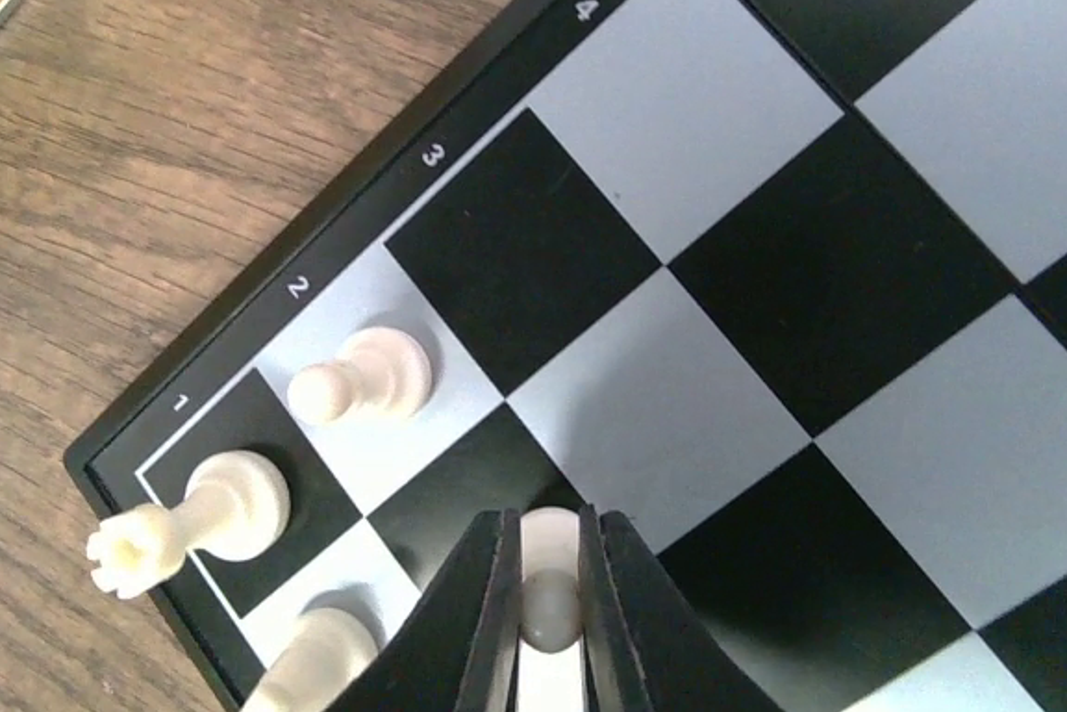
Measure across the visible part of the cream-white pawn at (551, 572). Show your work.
True span ≈ 2.0 cm
Endpoints: (551, 508), (551, 653)
Span in the image = 653 − 508 = 145 px
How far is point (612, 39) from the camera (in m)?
0.105
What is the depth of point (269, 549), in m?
0.123
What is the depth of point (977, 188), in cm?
9.3
